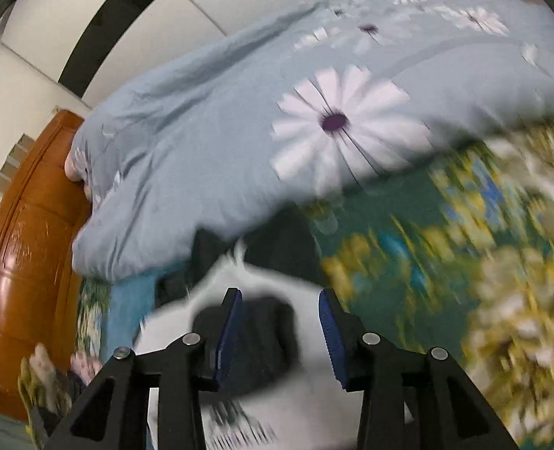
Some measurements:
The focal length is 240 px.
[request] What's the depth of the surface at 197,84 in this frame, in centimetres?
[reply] 63.8 cm
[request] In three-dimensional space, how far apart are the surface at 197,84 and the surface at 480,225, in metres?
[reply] 0.796 m
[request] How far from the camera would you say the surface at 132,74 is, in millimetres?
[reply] 1019 mm
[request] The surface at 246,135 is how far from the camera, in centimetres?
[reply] 35.0 cm
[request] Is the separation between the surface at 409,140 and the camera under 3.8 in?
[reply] No
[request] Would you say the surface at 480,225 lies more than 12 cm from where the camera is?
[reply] Yes
